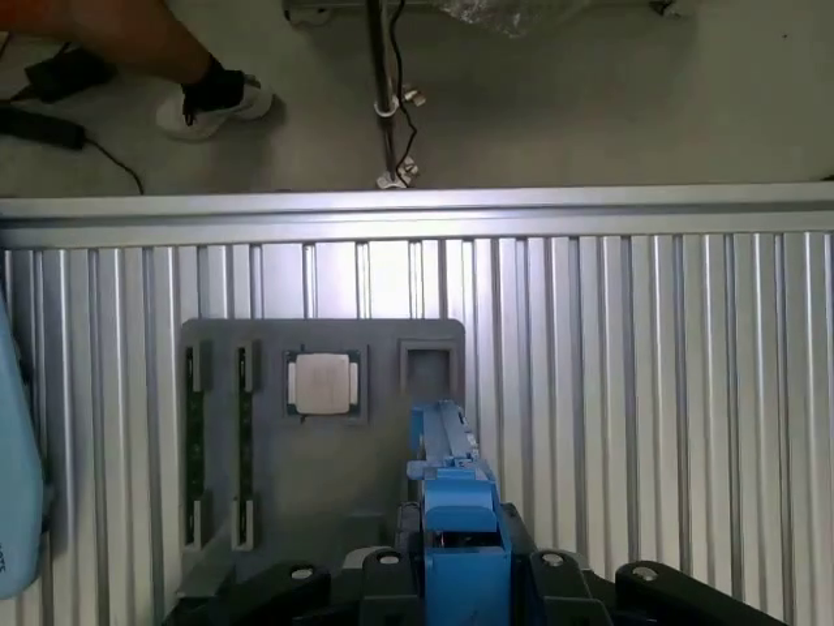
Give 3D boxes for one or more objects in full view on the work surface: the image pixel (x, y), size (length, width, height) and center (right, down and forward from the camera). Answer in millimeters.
1. gray plastic board: [283, 485]; [192, 175, 36]; [-65, 92, 360] mm

